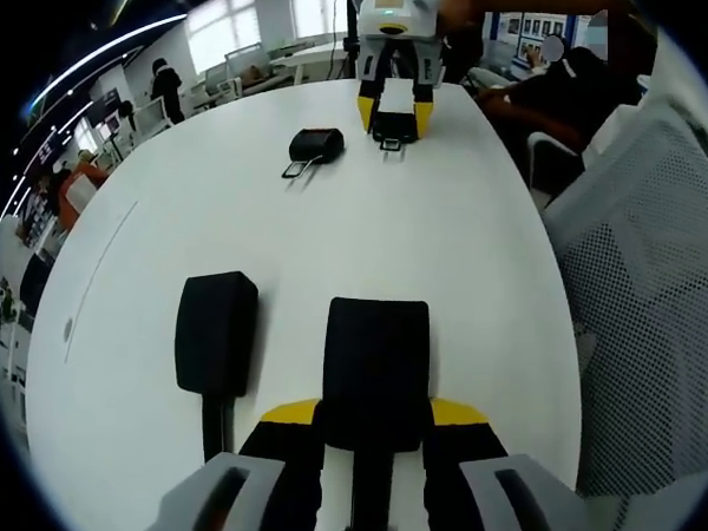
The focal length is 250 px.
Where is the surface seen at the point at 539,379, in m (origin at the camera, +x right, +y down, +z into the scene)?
(0.111, 0.067, 0.108)

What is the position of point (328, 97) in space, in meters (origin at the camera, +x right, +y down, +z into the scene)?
(-0.053, -0.317, 0.393)

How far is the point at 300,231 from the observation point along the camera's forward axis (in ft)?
0.620

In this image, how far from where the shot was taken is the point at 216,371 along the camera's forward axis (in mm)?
110

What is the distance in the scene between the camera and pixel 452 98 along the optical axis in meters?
0.368

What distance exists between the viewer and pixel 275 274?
0.553ft

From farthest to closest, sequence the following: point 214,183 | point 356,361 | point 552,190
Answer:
1. point 552,190
2. point 214,183
3. point 356,361

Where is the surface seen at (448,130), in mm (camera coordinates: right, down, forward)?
(121, -180, 277)

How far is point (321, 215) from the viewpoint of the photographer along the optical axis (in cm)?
19.7

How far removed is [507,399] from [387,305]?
0.091 metres

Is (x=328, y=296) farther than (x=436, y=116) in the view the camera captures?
No

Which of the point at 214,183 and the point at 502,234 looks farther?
the point at 214,183

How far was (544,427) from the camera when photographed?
9.0 centimetres

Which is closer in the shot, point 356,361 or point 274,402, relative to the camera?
point 356,361

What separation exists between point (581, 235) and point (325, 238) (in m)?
0.217

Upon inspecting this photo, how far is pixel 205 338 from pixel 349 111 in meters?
0.357

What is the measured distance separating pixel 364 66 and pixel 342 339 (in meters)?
0.298

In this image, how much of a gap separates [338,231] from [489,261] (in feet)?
0.369

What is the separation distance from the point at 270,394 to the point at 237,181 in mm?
223

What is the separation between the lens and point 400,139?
0.831ft

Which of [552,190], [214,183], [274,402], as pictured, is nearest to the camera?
[274,402]

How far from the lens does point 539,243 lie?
16.4 cm

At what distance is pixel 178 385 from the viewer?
0.107m
